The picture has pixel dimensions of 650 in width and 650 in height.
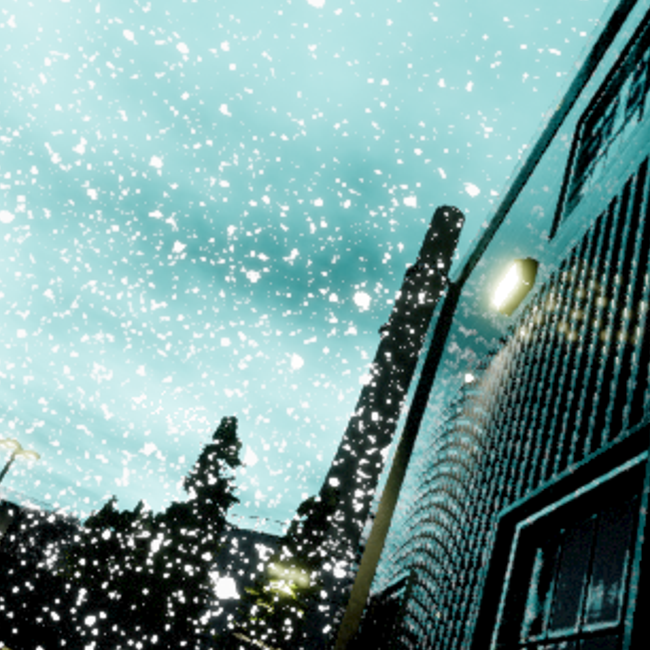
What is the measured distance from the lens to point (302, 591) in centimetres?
4055

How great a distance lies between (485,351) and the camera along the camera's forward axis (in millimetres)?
6257

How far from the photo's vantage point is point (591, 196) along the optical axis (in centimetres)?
478

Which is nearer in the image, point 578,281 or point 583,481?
point 583,481

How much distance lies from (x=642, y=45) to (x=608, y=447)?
404cm

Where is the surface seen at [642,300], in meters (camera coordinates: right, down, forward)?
(1.49, -0.10, 3.18)

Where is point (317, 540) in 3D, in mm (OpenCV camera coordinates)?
(-412, 13755, 42022)

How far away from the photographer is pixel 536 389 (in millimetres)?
4247

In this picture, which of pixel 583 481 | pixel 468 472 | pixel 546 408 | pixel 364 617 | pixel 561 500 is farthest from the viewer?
pixel 364 617

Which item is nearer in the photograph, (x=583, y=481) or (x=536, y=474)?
(x=583, y=481)

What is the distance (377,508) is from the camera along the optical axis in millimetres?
7836

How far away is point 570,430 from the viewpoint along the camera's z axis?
3407 mm

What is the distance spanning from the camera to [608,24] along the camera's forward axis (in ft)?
19.8

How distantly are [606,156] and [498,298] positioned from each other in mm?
1358

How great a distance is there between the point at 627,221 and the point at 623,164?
695 millimetres

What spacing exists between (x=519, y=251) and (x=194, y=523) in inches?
1708

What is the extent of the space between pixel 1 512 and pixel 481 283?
39.4 meters

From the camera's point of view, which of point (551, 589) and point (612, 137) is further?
point (612, 137)

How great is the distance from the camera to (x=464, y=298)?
8932 mm

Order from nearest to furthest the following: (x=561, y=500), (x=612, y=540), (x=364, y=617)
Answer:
(x=612, y=540)
(x=561, y=500)
(x=364, y=617)

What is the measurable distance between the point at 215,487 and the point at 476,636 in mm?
46316

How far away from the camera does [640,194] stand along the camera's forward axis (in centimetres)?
381

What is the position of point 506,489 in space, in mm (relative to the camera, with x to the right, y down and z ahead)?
(1103, 1006, 4028)
